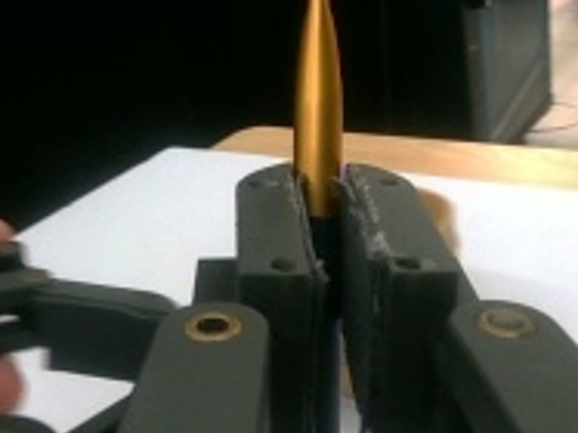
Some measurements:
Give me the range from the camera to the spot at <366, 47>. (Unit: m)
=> It's 1.478 metres away.
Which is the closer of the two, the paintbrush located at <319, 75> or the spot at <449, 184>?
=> That would be the paintbrush located at <319, 75>.
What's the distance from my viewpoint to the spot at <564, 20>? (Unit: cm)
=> It's 320.2 centimetres away.
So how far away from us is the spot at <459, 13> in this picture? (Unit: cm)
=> Maybe 150.0 centimetres.
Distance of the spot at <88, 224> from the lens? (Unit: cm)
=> Close to 53.0 centimetres.
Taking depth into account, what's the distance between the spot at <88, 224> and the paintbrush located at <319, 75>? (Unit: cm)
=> That's roughly 46.5 centimetres.
